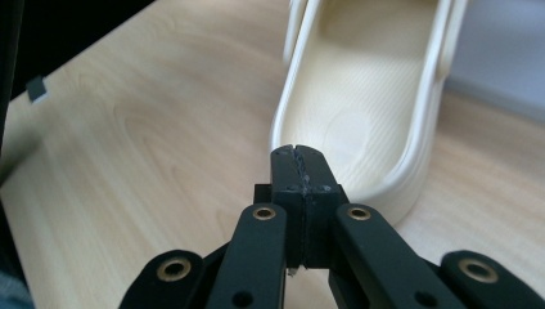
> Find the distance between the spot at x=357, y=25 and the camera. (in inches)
7.4 inches
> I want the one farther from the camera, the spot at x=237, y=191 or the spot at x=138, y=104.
The spot at x=138, y=104
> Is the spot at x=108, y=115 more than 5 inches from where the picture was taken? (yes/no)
Yes
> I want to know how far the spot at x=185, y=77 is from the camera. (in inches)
11.0 inches
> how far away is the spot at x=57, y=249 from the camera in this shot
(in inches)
8.1 inches
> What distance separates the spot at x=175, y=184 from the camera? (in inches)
8.3 inches
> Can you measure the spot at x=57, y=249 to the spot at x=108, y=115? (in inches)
5.1 inches
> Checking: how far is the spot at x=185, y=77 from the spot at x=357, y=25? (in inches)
6.8 inches
